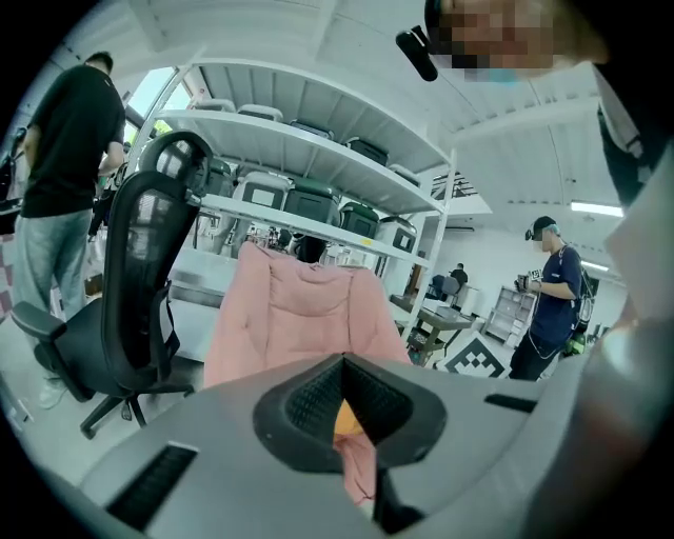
Query: Need to know if the surface at (450, 186) is further from the camera than the surface at (467, 175). (yes/no)
Result: no
Query: For this image, determine the depth of the surface at (284, 222). (in inches)
Result: 26.9 inches
Query: Roughly how far is the surface at (467, 167) from the surface at (436, 181) in the actual scene? (in inches)
Result: 98.7 inches
Query: Is the surface at (436, 181) less than 80 inches from the camera? (yes/no)
Result: no
Query: Camera-wise, the surface at (467, 167) or the surface at (206, 258), which is closer?
Result: the surface at (206, 258)
Query: I'd like the distance from the camera to the surface at (272, 181). (in inches)
Result: 32.4 inches
Query: Distance, the surface at (450, 186) to the surface at (467, 175)? (in inches)
Result: 60.1 inches
